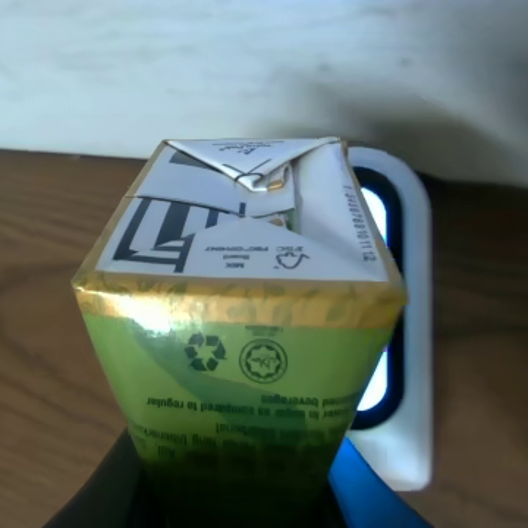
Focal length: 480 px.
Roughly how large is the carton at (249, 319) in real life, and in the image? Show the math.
Real span: about 6.2 cm
Edge pixels: (176, 141), (320, 491)
Span in pixels = sqrt((320 - 176)^2 + (491 - 141)^2) = 378 px
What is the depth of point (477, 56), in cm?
15.9
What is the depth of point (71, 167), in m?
0.310
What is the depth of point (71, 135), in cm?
28.7
